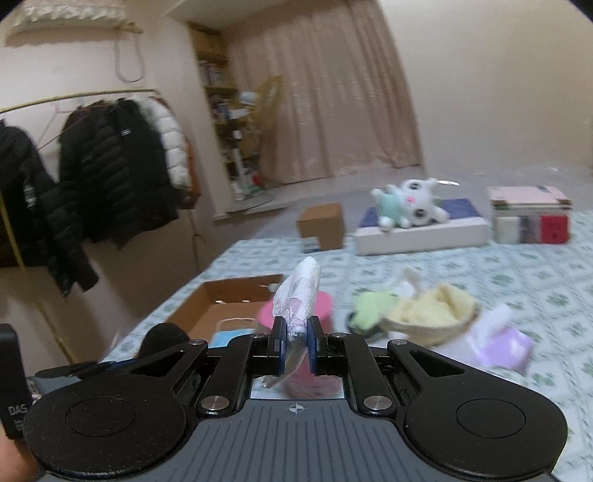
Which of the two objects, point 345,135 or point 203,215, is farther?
point 345,135

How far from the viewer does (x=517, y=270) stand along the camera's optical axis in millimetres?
440

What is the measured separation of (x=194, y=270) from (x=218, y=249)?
0.260 m

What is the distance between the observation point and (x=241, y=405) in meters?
0.058

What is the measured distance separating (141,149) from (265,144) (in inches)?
58.99

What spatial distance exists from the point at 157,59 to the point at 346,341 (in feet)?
7.404

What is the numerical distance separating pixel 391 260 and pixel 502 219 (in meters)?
0.316

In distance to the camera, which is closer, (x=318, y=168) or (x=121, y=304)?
(x=121, y=304)

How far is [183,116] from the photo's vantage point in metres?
1.691

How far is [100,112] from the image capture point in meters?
0.901

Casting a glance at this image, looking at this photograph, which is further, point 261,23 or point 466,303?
point 261,23

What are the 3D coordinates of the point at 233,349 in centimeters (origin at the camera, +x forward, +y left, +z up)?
(8.4, 2.0, -3.0)

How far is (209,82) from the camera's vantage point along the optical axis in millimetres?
2006

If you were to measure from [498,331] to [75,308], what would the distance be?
5.501 feet

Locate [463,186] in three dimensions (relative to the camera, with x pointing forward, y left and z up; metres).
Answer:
(1.088, -0.779, 0.322)

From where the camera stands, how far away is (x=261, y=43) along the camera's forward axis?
195.5cm

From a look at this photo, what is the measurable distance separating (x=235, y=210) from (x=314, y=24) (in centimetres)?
175.5

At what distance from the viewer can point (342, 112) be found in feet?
6.673

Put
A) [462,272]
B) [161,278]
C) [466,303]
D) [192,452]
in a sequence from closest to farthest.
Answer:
[192,452]
[466,303]
[462,272]
[161,278]

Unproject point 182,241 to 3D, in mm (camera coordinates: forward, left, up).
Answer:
(1816, 786, 99)

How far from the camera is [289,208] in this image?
1.427m

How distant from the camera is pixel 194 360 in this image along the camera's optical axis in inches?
2.97

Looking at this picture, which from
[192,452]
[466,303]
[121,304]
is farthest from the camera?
[121,304]
